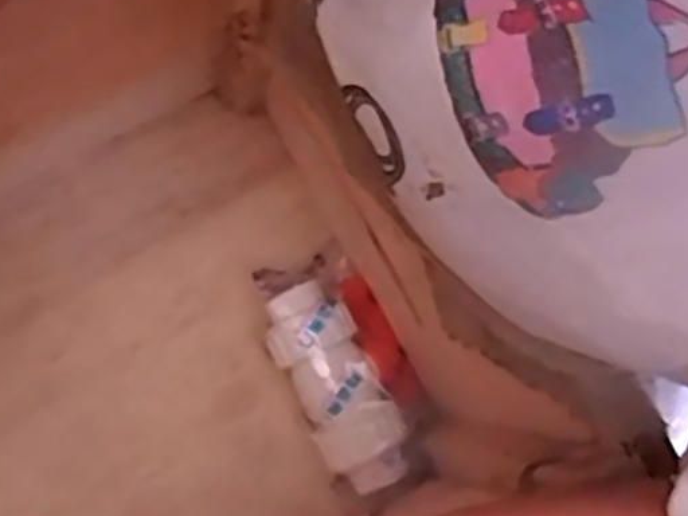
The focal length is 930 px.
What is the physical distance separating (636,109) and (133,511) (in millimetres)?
424

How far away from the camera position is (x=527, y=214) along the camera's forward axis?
0.776ft

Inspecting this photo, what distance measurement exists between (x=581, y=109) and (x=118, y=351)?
15.67 inches

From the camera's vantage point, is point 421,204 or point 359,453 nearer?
point 421,204

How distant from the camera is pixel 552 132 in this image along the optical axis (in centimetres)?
21.4

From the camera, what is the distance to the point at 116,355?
546 millimetres

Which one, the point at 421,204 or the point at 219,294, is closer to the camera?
the point at 421,204

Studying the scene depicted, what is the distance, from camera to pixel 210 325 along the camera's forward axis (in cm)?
56.1

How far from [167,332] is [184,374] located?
0.03 metres

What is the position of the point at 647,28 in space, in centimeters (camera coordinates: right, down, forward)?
(6.1, -4.6, 18.6)

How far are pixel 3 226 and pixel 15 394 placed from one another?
99mm

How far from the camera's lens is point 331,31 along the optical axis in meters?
0.28

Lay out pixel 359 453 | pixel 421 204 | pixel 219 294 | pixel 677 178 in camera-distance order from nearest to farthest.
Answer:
pixel 677 178, pixel 421 204, pixel 359 453, pixel 219 294

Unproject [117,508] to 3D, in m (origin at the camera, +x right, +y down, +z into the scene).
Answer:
(-0.130, 0.144, 0.535)

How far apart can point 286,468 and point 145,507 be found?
8.4 centimetres

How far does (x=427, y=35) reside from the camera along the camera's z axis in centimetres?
23.9

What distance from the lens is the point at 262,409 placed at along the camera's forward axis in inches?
22.00

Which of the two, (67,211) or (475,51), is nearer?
(475,51)

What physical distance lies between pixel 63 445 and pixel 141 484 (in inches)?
2.01

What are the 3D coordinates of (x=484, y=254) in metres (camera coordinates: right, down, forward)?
(0.040, -0.001, 0.266)

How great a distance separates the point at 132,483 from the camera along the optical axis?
538 mm

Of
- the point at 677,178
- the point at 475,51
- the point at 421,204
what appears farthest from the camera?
the point at 421,204

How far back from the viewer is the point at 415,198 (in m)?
0.27
